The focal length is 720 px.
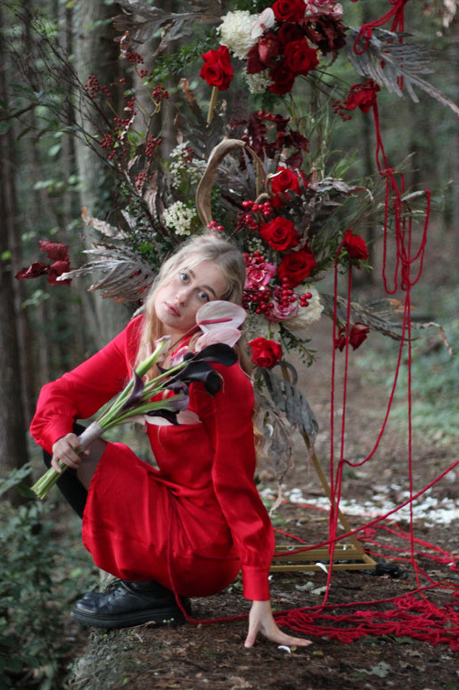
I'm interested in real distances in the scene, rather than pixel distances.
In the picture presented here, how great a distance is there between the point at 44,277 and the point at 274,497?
3896mm

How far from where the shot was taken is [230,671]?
218 centimetres

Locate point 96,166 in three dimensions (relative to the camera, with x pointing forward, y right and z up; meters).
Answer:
(4.09, -0.76, 1.02)

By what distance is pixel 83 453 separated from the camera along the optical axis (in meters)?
2.32

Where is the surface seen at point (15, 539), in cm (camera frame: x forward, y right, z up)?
(368, -110, -99)

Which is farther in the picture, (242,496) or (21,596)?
(21,596)

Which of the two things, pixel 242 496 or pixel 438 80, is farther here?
pixel 438 80

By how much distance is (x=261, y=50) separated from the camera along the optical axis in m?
3.01

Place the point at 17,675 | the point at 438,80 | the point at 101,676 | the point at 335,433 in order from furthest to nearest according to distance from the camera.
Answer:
the point at 438,80
the point at 335,433
the point at 17,675
the point at 101,676

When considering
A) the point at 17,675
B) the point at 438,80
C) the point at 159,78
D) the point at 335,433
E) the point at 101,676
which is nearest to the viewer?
the point at 101,676

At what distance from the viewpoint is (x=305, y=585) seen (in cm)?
319

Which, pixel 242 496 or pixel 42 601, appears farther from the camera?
pixel 42 601

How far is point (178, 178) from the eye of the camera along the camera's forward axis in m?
3.19

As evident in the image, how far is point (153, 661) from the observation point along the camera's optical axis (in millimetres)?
2221

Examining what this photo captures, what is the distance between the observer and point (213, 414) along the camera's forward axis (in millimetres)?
2382

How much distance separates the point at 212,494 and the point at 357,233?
1.45 metres

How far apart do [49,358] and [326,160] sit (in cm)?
624

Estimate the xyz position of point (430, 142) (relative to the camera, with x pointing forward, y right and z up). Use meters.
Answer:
(14.74, 4.12, 4.16)

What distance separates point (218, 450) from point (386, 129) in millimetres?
16260

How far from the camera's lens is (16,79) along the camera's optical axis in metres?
5.04

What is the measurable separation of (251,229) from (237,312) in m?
0.89

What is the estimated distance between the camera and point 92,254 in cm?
308

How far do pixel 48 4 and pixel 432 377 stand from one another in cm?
584
